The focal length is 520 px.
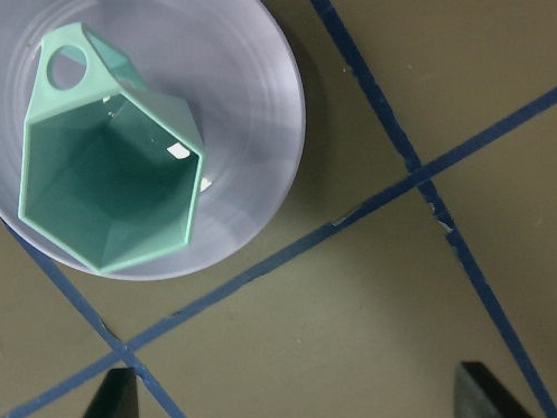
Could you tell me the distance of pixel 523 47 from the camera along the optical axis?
1.052 ft

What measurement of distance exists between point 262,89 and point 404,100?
0.293 ft

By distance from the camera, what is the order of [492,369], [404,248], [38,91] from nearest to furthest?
[38,91] < [404,248] < [492,369]

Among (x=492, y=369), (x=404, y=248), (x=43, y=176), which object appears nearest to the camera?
(x=43, y=176)

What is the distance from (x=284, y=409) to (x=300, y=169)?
0.619ft

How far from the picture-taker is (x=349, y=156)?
0.337 metres

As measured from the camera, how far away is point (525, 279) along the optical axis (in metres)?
0.375

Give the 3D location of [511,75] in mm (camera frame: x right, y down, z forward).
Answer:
(144, -83, 326)

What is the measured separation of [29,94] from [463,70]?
0.265m

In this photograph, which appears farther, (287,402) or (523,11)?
(287,402)

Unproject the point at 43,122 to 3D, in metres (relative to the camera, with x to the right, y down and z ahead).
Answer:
(-0.103, -0.038, 0.221)

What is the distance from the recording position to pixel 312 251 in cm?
35.8

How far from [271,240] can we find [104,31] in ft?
0.552

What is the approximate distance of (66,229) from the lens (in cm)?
23.7

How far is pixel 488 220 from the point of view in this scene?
0.358 m

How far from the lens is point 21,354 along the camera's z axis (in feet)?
1.218

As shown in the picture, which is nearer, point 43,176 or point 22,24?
point 43,176

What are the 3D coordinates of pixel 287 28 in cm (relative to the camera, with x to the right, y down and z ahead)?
(0.5, -10.8, 30.8)

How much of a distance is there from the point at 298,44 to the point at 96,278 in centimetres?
20.6

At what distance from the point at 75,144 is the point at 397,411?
306 mm

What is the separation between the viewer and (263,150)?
0.322 meters

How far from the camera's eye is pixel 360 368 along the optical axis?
392 mm

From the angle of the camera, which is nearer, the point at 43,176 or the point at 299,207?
the point at 43,176
